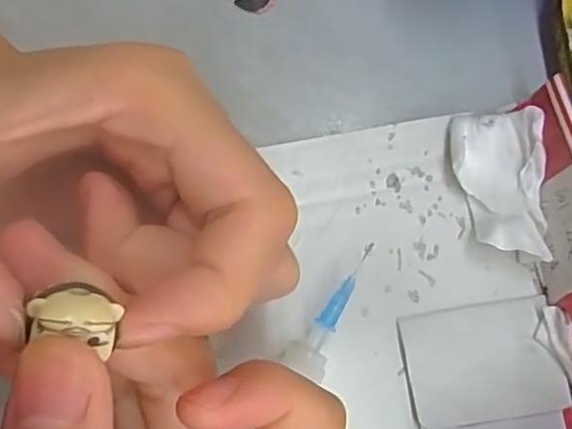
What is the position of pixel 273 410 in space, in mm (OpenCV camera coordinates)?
(-3, 43, 130)

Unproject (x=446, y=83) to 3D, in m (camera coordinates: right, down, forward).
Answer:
(0.061, -0.050, 0.224)

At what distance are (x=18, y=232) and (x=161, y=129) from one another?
3.4 centimetres

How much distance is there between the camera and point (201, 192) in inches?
4.89

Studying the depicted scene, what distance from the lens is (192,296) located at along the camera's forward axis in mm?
113

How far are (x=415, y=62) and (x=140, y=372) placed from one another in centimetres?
15.6

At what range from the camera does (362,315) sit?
20.3 cm

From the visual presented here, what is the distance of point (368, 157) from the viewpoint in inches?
8.49

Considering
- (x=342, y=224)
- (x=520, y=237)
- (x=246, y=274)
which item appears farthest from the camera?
(x=342, y=224)

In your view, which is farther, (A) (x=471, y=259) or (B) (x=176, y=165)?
(A) (x=471, y=259)

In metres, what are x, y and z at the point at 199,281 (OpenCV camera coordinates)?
(-0.016, 0.013, 0.114)

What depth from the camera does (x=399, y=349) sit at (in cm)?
20.0

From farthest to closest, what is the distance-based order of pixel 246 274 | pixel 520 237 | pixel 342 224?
1. pixel 342 224
2. pixel 520 237
3. pixel 246 274

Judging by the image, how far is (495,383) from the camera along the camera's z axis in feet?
0.634

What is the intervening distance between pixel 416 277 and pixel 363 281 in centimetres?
1.9

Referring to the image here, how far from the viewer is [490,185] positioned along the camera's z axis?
20.7 cm

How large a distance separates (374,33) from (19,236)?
162mm

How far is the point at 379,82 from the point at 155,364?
0.458 ft

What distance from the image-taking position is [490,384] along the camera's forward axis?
19.3 cm

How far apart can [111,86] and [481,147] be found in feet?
0.437

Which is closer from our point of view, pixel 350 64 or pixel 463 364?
pixel 463 364

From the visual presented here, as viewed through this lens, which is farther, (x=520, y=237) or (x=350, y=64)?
(x=350, y=64)

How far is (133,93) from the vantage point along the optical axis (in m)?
0.127
